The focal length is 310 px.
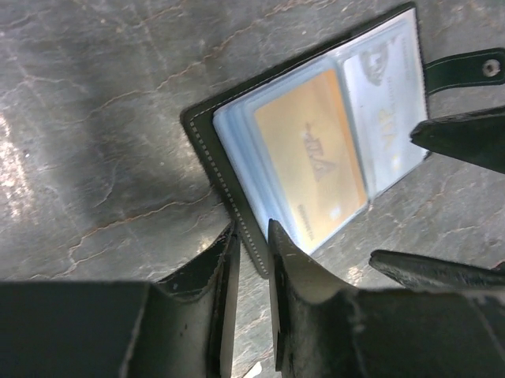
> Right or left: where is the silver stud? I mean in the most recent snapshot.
Right.
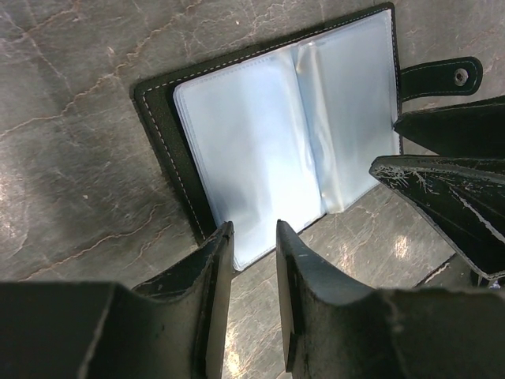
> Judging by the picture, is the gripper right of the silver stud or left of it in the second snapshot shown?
Left.
